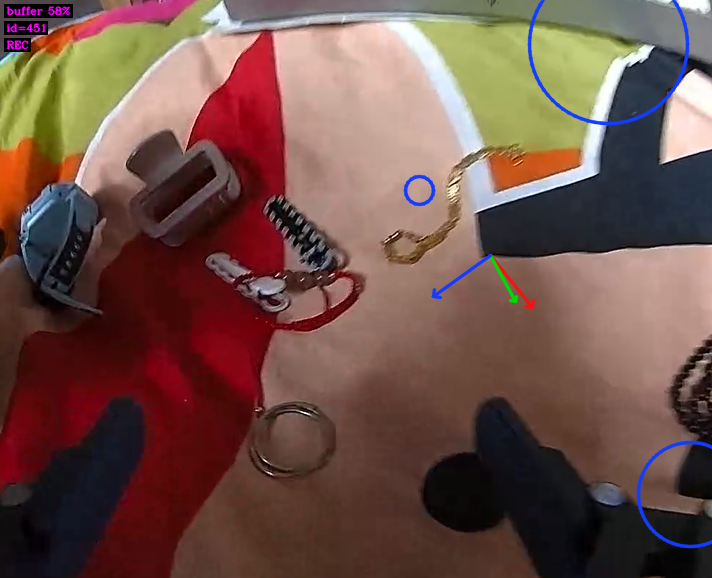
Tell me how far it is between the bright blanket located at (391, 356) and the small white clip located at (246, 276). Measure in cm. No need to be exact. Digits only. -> 9
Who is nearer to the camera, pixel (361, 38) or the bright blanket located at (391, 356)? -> bright blanket located at (391, 356)
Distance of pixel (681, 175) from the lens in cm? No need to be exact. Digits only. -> 18
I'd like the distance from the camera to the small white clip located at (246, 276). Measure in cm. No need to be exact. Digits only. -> 22
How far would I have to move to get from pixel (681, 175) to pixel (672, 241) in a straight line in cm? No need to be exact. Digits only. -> 4
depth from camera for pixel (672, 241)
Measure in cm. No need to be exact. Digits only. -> 18
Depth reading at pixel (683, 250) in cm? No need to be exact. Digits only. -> 17
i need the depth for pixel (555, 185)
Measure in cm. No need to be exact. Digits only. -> 20
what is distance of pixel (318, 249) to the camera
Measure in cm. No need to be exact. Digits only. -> 22
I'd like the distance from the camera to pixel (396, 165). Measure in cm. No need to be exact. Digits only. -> 24
